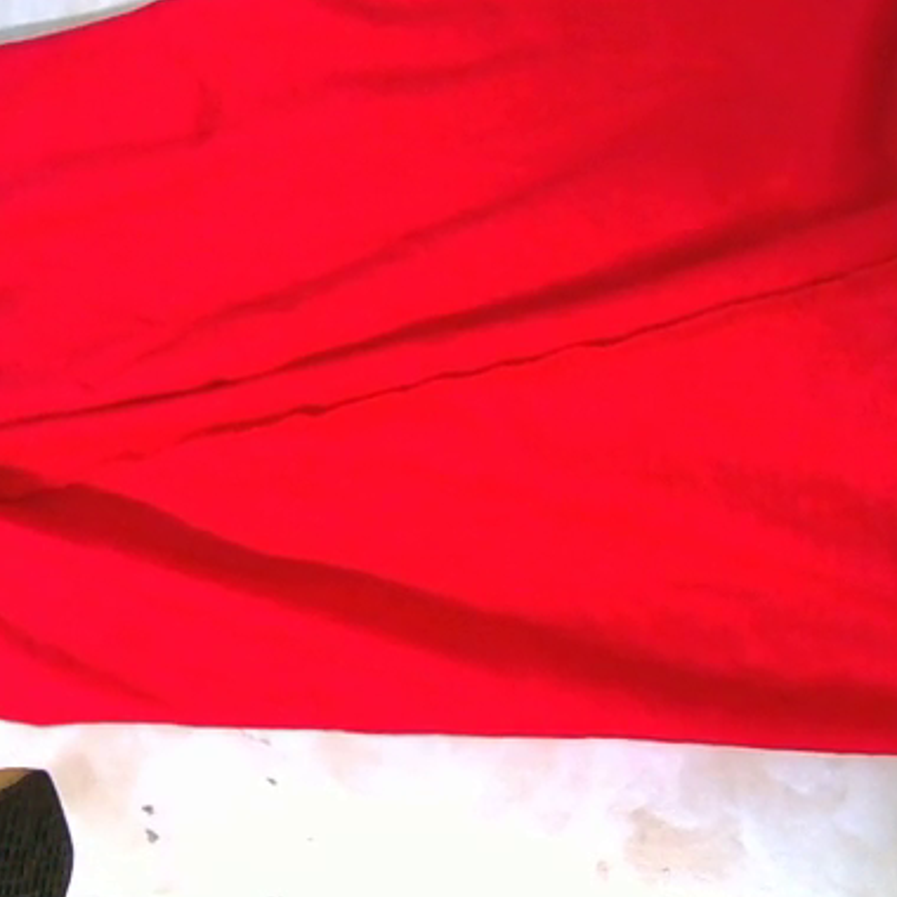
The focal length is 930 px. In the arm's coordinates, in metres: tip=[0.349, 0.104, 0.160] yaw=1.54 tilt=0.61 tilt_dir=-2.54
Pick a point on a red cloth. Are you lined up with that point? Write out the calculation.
Red cloth: at (570, 324)
Where the gripper would land if it went straight down: (740, 629)
Error right in the image ≈ -0.040 m
Error up in the image ≈ 0.076 m
Image right, in the arm's axes = (cos(yaw), sin(yaw)) = (cos(1.54), sin(1.54)) = (0.031, 1.000)
Image up, in the arm's axes = (-sin(yaw), cos(yaw)) = (-1.000, 0.031)
Move = error right * image right + error up * image up = -0.040 * (0.031, 1.000) + 0.076 * (-1.000, 0.031) = (-0.077, -0.038) m
New position = tip + move = (0.349, 0.104) + (-0.077, -0.038) = (0.272, 0.066) m
Distance to move = sqrt((-0.077)^2 + (-0.038)^2) = 0.086 m
Lined up (within 0.02 m)? 0.086 >= 0.02, so no
